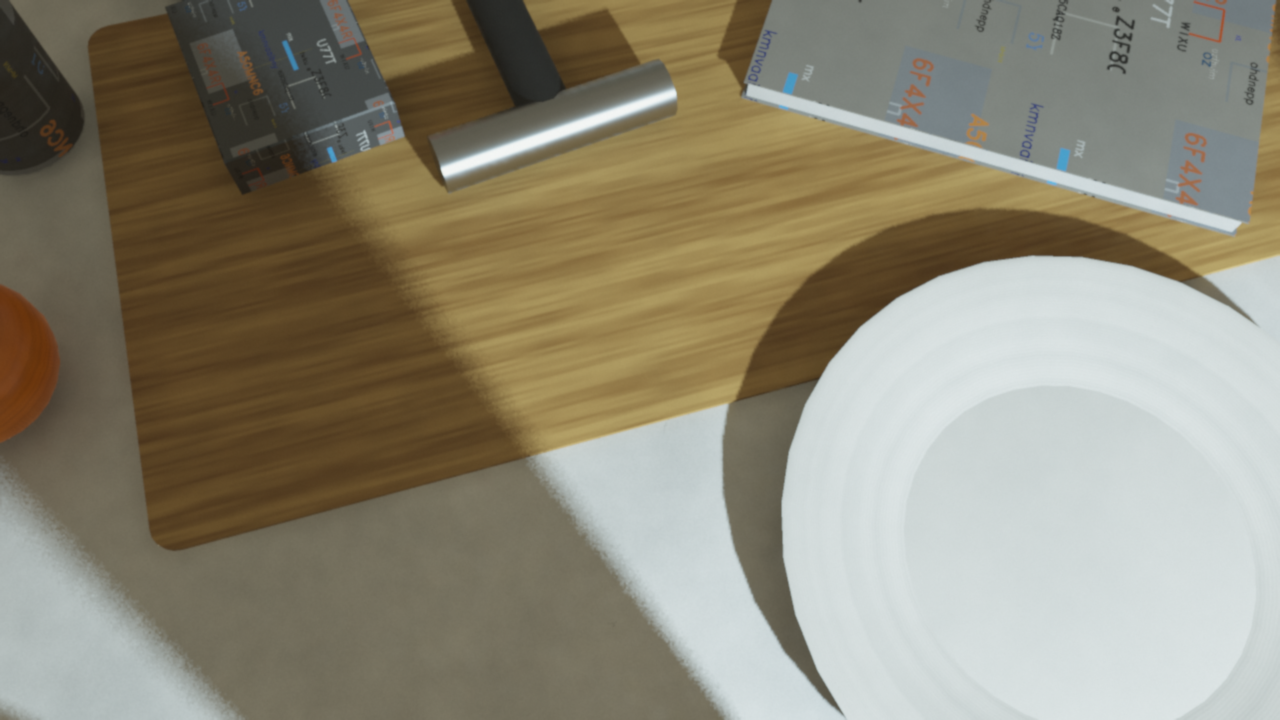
* **farther from viewpoint point (1136, 38) vs point (1171, 590):** point (1136, 38)
* **Distance (the box at (284, 84), the hammer at (543, 104)):** 0.114 m
* **camera range to the box at (284, 84):** 0.487 m
